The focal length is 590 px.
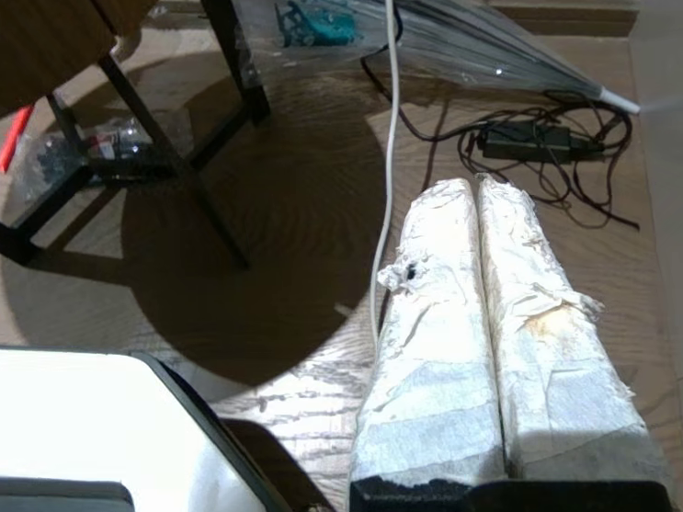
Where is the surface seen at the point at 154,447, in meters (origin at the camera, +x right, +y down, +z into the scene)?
(-0.140, 0.145, 0.478)

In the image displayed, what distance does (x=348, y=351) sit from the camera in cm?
72.1

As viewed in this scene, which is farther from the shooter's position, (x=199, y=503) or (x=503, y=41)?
(x=503, y=41)

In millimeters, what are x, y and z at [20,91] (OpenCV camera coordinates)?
(-173, -90, 342)

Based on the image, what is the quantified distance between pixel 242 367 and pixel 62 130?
0.392 meters

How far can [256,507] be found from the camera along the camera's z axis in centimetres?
45.8

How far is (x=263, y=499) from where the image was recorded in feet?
1.517

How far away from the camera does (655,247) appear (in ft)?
2.145

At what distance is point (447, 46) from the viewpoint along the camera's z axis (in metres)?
0.726

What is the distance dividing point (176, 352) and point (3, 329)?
0.672 feet

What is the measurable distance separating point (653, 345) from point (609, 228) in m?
0.144

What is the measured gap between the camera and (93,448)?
1.579 ft

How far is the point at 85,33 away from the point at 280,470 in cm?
51.2

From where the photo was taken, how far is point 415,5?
707 millimetres

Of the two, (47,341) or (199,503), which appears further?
(47,341)

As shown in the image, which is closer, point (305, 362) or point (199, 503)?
point (199, 503)

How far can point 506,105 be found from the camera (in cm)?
76.3

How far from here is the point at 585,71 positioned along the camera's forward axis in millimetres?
754

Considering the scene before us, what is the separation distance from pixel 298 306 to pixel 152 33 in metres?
0.506

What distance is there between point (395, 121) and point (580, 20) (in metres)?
0.290

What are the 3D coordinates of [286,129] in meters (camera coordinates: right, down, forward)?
(-0.076, -0.180, 0.849)
